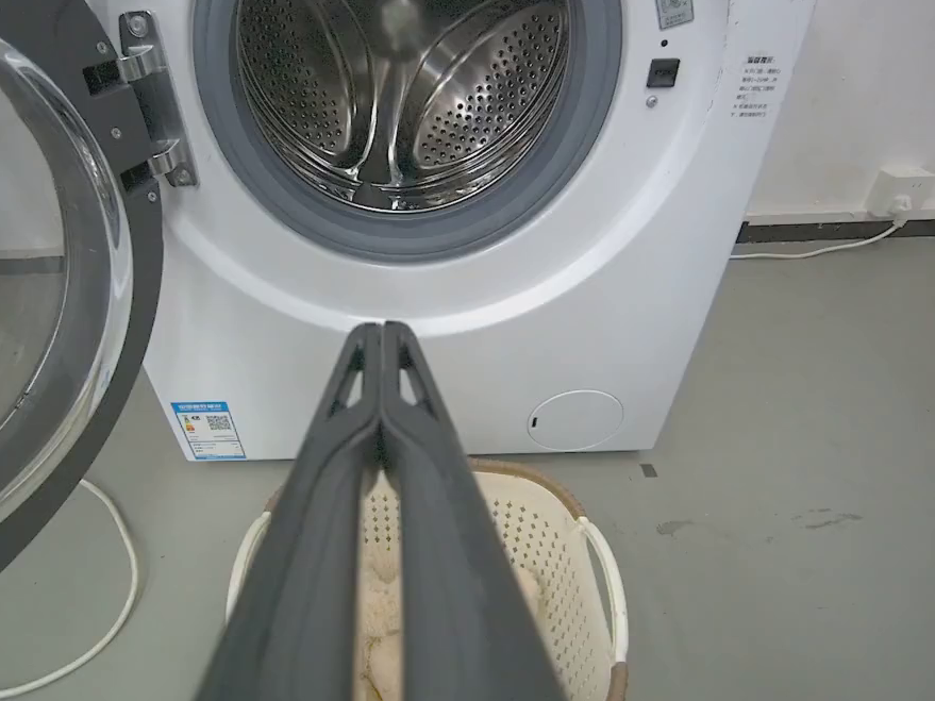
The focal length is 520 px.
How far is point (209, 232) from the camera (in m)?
0.497
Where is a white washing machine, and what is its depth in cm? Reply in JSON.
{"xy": [514, 192], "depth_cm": 47.2}
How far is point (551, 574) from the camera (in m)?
0.502
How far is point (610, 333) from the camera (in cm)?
53.8
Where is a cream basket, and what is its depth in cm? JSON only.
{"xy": [552, 537], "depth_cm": 49.4}
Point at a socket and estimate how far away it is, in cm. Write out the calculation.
Position in the image: (902, 186)
Endpoints: (890, 216), (910, 166)
Span in pixels = √((910 − 890)² + (216 − 166)²) = 54 px
Physical span ≈ 9.7 cm
Depth = focal length × physical span / span in pixels = 520 × 9.7 / 54 = 93.4 cm
